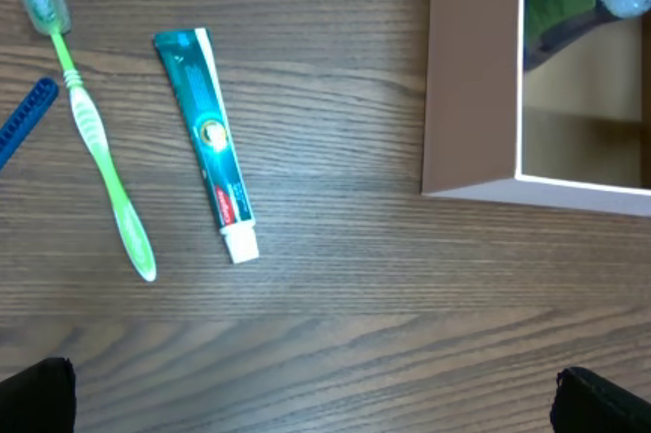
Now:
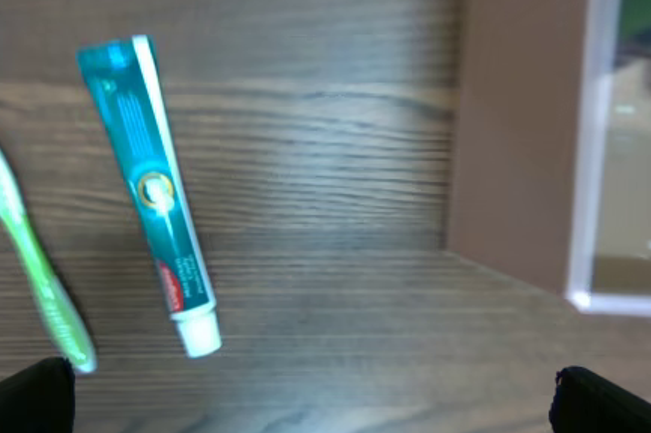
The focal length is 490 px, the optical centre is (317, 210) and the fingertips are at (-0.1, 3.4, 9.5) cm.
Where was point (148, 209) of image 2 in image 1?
[207, 147]
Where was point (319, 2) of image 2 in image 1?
[328, 11]
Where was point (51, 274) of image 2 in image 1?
[126, 198]
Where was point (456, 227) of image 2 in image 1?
[428, 173]
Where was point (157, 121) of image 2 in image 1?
[213, 84]
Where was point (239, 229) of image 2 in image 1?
[270, 172]
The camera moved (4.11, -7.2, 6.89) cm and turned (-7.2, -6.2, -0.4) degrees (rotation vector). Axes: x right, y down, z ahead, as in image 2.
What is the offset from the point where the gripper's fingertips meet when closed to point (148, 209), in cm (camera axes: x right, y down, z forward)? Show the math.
Match in image 1: (207, 147)
Lens distortion: small
Without the rotation = (207, 147) rotated by (7.2, 6.2, 0.4) degrees = (260, 84)
Parallax in y = 84 - 209 = -125 px
Pixels from centre = 84 - 210 = -126 px
Depth = (focal length × move down - pixels from centre × move ahead) / parallax = (490 × (-7.2) - (-126) × 6.89) / (-125) = (-3528 - (-868.14)) / (-125) = -2659.86 / (-125) = 21.3 cm
Right of the camera = (x - centre x) × depth / focal length = (148 - 317) × 21.3 / 490 = -7.3 cm
Down from the camera = (y - centre y) × depth / focal length = (209 - 210) × 21.3 / 490 = 0.0 cm
Offset = (right, down, depth) - fingertips = (-7.3, 0.0, 21.3) - (-0.1, 3.4, 9.5) = (-7.2, -3.4, 11.8) cm
Between the fingers? no
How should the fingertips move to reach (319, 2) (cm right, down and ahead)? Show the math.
Match in image 1: (328, 11)
Lens distortion: small
Without the rotation = (328, 11) rotated by (7.2, 6.2, 0.4) degrees = (386, -67)
Parallax in y = -67 - 2 = -69 px
Pixels from centre = -67 - 210 = -277 px
Depth = (focal length × move down - pixels from centre × move ahead) / parallax = (490 × (-7.2) - (-277) × 6.89) / (-69) = (-3528 - (-1908.53)) / (-69) = -1619.47 / (-69) = 23.5 cm
Right of the camera = (x - centre x) × depth / focal length = (319 - 317) × 23.5 / 490 = 0.1 cm
Down from the camera = (y - centre y) × depth / focal length = (2 - 210) × 23.5 / 490 = -10.0 cm
Offset = (right, down, depth) - fingertips = (0.1, -10.0, 23.5) - (-0.1, 3.4, 9.5) = (0.2, -13.4, 14.0) cm
Between the fingers? no
